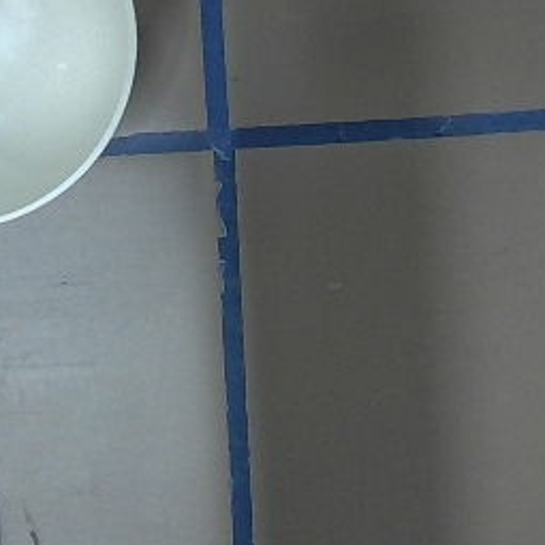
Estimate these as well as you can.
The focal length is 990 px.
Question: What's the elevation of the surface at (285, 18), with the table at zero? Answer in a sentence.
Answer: Relative to the table, the height of the surface at (285, 18) is 0.0 cm.

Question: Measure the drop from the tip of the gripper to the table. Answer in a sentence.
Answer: To bring its tips level with the table, the hand must descend 30.9 cm.

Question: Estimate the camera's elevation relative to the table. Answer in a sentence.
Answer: The camera is 45.8 cm above the table.

